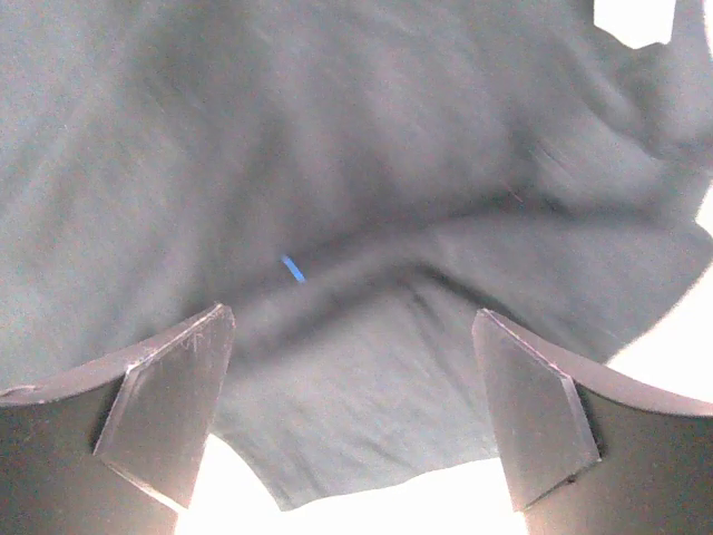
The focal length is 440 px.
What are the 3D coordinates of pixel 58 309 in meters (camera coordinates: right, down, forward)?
(-0.148, 0.021, 0.213)

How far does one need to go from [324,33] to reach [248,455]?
0.218m

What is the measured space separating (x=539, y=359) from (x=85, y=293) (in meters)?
0.206

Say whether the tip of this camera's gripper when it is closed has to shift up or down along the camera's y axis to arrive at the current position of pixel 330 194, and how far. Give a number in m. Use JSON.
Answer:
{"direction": "up", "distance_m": 0.050}

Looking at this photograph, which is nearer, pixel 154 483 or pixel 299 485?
pixel 154 483

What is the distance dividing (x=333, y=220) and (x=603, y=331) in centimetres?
14.9

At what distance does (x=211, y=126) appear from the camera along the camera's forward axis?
0.597 feet

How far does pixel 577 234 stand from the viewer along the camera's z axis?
0.202 m

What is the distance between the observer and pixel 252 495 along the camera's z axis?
261 millimetres

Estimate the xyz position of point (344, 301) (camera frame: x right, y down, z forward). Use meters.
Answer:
(-0.007, 0.017, 0.213)

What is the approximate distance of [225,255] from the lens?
0.203 m

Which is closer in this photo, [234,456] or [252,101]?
[252,101]

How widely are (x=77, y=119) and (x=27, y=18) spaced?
0.125ft

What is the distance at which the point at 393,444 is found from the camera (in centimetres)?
24.7

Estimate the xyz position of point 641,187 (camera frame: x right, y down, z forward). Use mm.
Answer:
(127, -36, 194)

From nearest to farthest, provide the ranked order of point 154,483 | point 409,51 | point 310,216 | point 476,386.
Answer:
point 154,483, point 409,51, point 310,216, point 476,386

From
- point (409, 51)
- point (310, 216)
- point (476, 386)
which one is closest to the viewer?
point (409, 51)

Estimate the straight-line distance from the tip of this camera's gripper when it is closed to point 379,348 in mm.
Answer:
79

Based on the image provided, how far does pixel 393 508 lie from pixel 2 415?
25.8 centimetres

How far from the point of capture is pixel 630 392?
0.252ft

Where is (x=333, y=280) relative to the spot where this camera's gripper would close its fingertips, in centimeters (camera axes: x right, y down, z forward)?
(-0.9, -1.2, 5.9)

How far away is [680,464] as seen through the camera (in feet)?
0.183

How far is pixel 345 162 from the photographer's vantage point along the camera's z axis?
18.8 centimetres

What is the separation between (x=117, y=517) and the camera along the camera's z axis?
84 millimetres

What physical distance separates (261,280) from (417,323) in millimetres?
79

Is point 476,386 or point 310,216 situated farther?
point 476,386

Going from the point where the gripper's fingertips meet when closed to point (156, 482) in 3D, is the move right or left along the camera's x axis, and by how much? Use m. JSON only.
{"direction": "left", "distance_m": 0.043}
